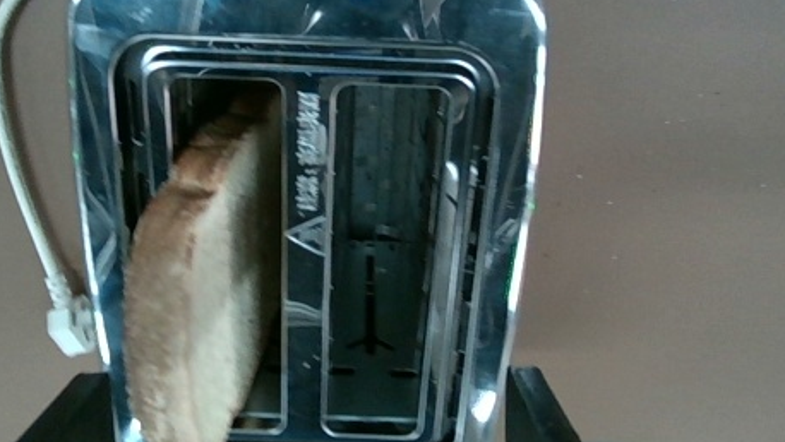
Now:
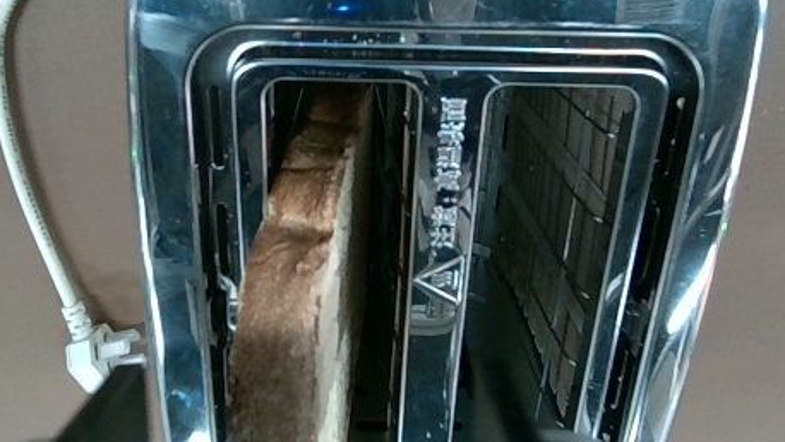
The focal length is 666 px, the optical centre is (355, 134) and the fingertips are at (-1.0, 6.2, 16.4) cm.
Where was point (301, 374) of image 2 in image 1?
[175, 289]
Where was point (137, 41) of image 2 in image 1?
[74, 46]
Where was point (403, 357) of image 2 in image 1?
[282, 300]
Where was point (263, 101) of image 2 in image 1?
[167, 93]
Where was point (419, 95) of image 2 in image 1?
[283, 90]
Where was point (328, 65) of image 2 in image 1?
[216, 67]
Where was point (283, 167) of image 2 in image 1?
[189, 144]
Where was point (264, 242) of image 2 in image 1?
[164, 198]
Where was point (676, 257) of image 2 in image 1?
[490, 224]
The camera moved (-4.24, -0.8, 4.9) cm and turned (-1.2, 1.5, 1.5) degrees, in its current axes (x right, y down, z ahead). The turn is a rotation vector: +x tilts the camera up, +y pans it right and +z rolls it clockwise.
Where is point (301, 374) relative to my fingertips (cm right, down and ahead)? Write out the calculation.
Match in image 1: (175, 289)
Lens distortion: small
Corrected for the turn = (175, 289) rotated by (1.2, -1.5, -1.5) degrees = (161, 280)
Disparity in x = 161 - 301 = -140 px
Pixels from centre = 161 - 355 = -194 px
Depth = (focal length * move right - pixels from centre * move ahead) / disparity = (666 * (-4.24) - (-194) * 4.9) / (-140) = (-2823.84 - (-950.6)) / (-140) = -1873.24 / (-140) = 13.4 cm
Right of the camera = (x - centre x) * depth / focal length = (301 - 355) * 13.4 / 666 = -1.1 cm
Down from the camera = (y - centre y) * depth / focal length = (374 - 134) * 13.4 / 666 = 4.8 cm
From the fingertips = (right, down, depth) - fingertips = (-1.1, 4.8, 13.4) - (-1.0, 6.2, 16.4) = (-0.1, -1.4, -3.0) cm
If I closed now, would that point be between the fingertips? maybe
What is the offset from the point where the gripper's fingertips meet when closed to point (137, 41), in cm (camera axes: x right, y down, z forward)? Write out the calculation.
Match in image 1: (74, 46)
Lens distortion: small
Corrected for the turn = (74, 46) rotated by (1.2, -1.5, -1.5) degrees = (50, 38)
Disparity in x = 50 - 137 = -87 px
Pixels from centre = 50 - 355 = -305 px
Depth = (focal length * move right - pixels from centre * move ahead) / disparity = (666 * (-4.24) - (-305) * 4.9) / (-87) = (-2823.84 - (-1494.5)) / (-87) = -1329.34 / (-87) = 15.3 cm
Right of the camera = (x - centre x) * depth / focal length = (137 - 355) * 15.3 / 666 = -5.0 cm
Down from the camera = (y - centre y) * depth / focal length = (41 - 134) * 15.3 / 666 = -2.1 cm
From the fingertips = (right, down, depth) - fingertips = (-5.0, -2.1, 15.3) - (-1.0, 6.2, 16.4) = (-4.0, -8.3, -1.1) cm
If I closed now, would that point be between the fingertips? no
